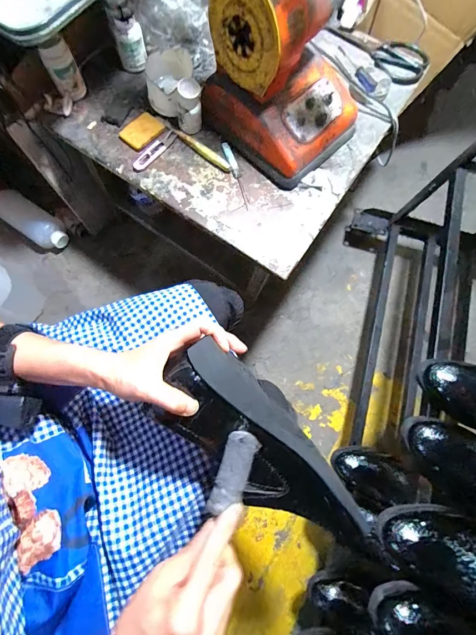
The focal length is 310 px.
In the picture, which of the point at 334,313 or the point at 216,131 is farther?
the point at 334,313

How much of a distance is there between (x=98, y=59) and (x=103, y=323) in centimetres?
52.1

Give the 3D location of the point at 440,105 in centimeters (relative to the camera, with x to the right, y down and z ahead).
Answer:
(67.8, -72.4, 104.0)

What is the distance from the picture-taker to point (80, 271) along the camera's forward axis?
86.5 cm

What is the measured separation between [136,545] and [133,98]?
0.69 m

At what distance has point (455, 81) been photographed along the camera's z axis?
38.72 inches

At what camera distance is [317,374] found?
872 mm

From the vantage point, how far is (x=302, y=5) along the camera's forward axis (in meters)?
0.37

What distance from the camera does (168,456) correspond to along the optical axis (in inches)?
14.31

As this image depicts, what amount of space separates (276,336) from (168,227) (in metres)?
0.43

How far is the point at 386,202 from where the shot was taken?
1000 millimetres

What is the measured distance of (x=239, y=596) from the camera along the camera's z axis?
0.76 metres

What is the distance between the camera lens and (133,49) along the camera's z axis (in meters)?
0.52

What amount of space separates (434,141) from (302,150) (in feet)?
2.71

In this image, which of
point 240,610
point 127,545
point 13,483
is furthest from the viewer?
point 240,610

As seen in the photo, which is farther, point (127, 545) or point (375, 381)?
point (375, 381)

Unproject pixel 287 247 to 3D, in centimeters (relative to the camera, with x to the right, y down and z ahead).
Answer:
(8.1, -12.2, 51.6)

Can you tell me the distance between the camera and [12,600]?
0.24 metres

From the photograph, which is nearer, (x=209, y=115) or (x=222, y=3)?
(x=222, y=3)

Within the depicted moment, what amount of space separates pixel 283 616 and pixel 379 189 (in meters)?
1.20

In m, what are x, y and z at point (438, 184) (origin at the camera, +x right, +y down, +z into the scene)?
(0.435, -0.297, 0.686)

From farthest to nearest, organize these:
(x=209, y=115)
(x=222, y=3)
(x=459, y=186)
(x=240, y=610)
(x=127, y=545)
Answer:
(x=240, y=610) → (x=459, y=186) → (x=209, y=115) → (x=222, y=3) → (x=127, y=545)

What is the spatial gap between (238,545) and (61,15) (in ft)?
3.43
